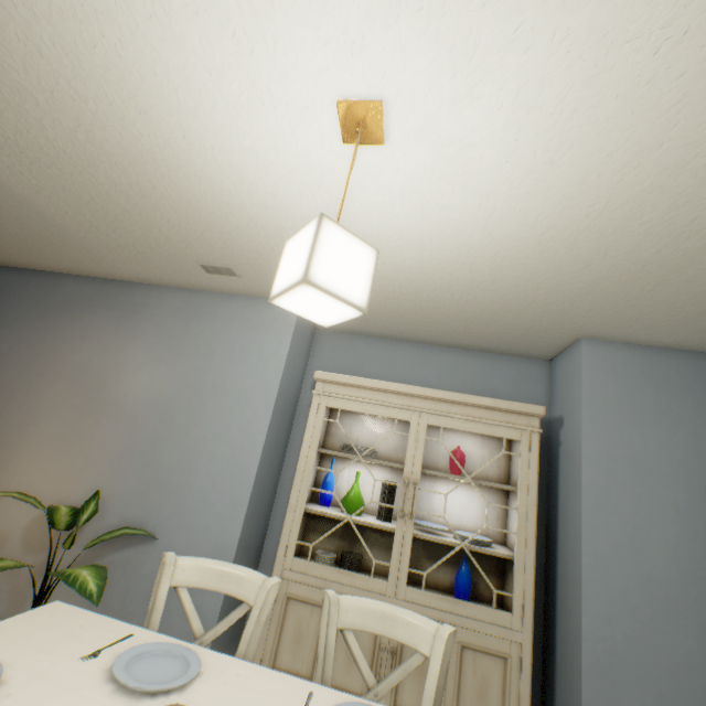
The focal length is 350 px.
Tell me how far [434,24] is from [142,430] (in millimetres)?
2695

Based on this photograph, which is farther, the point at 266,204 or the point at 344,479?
the point at 344,479

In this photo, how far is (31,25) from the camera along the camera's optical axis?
1081 millimetres

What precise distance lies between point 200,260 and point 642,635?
3.26 metres

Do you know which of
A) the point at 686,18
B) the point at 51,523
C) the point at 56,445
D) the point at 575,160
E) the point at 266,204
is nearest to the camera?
the point at 686,18

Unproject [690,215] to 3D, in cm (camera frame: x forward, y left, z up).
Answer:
(127, -121, 49)

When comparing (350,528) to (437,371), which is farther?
(437,371)

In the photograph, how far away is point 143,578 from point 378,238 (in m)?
2.45

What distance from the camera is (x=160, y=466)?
2.39 meters

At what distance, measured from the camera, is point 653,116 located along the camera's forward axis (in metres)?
0.99

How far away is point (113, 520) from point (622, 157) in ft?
10.5

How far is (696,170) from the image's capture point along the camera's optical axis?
1107 millimetres

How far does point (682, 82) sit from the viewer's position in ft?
2.95

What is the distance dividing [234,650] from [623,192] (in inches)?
129

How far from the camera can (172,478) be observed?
2.35 metres

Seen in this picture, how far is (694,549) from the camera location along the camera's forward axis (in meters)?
1.88

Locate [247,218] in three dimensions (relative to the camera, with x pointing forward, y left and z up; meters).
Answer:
(1.80, 0.54, 0.68)

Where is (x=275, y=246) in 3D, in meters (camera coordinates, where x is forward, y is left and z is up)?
(1.99, 0.44, 0.60)

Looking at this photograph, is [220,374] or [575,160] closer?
[575,160]

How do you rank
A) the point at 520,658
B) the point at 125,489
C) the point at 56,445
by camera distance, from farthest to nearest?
the point at 56,445 > the point at 125,489 > the point at 520,658

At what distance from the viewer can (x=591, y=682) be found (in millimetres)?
1762

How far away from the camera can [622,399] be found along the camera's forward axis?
2.17 metres

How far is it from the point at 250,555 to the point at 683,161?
2926mm
